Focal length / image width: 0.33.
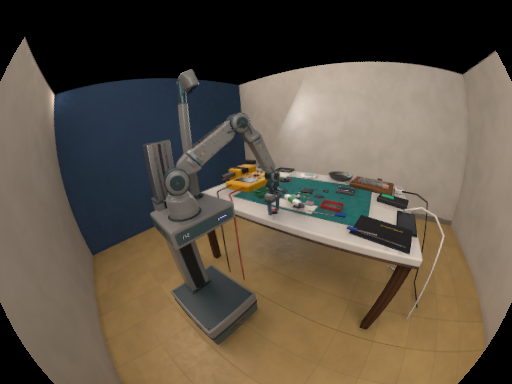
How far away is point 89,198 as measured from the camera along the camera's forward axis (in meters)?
1.51

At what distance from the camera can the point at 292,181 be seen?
62.41 inches

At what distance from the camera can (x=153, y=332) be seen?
803mm

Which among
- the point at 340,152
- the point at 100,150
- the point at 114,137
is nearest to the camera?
the point at 100,150

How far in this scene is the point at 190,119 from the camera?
102.53 inches

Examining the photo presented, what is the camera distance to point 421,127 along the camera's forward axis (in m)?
1.44

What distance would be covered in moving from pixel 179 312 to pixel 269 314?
737mm

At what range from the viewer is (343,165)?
2500 mm

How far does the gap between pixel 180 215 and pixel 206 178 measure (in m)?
2.57

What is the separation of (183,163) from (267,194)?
49.9 centimetres

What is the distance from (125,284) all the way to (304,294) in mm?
1811

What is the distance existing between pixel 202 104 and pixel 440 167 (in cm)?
415.5

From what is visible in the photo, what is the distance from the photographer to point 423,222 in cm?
166.8

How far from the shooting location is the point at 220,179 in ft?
11.13

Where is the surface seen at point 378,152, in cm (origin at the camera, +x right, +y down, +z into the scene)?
(187.4, -60.4, 204.5)

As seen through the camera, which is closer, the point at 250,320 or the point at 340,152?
the point at 250,320

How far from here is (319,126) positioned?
2.54 metres

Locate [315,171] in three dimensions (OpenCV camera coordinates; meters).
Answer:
(1.069, -0.368, 2.873)

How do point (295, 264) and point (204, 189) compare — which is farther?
point (204, 189)

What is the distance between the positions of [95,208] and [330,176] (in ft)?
9.93

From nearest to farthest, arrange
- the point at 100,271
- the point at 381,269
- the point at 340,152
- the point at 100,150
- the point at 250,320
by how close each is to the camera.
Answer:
the point at 250,320
the point at 381,269
the point at 100,271
the point at 100,150
the point at 340,152

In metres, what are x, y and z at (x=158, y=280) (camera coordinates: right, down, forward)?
(-1.001, 0.909, 1.356)

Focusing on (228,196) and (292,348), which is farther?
(228,196)
